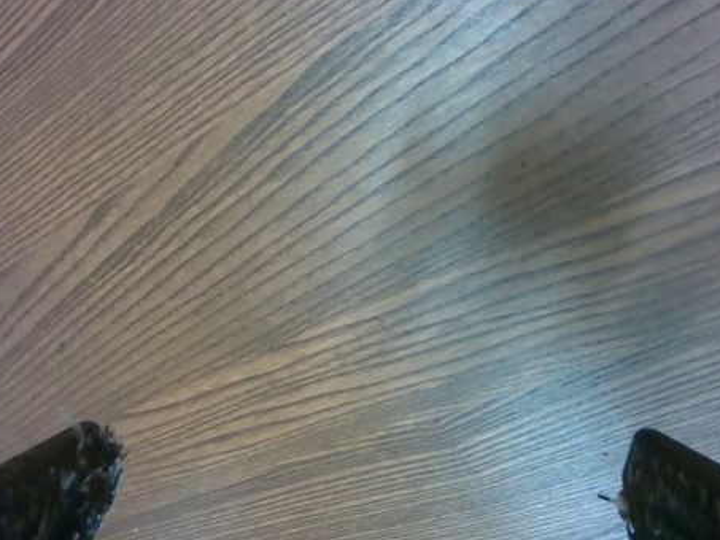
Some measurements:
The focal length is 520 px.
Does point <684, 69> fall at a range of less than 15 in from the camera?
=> yes
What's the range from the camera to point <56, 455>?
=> around 3 in
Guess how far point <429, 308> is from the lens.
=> around 10 in
